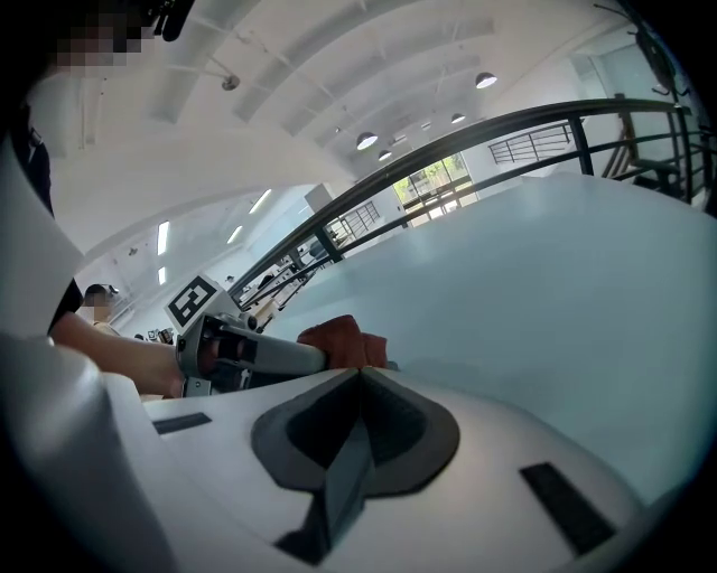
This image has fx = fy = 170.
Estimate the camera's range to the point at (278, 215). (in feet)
17.5 ft

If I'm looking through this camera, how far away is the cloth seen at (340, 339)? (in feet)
0.5 ft

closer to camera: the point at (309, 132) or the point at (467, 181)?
the point at (309, 132)

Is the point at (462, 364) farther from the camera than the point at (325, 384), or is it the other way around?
the point at (462, 364)

